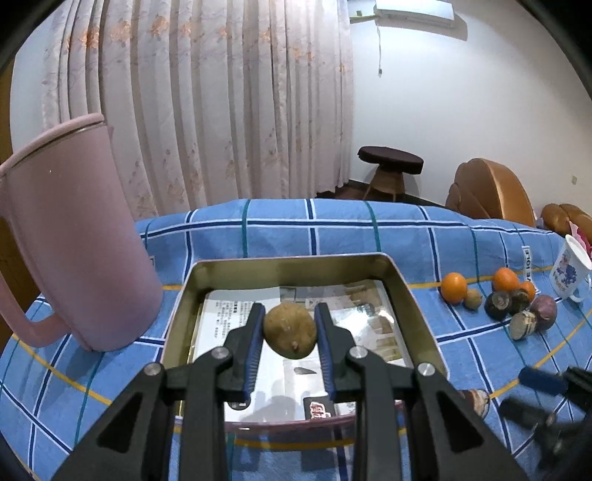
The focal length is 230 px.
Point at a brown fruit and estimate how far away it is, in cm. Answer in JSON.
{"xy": [289, 335], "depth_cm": 9.8}
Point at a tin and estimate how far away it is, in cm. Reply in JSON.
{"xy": [411, 315], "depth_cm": 17.3}
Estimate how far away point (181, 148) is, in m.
0.782
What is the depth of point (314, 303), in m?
0.227
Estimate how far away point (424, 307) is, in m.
0.217
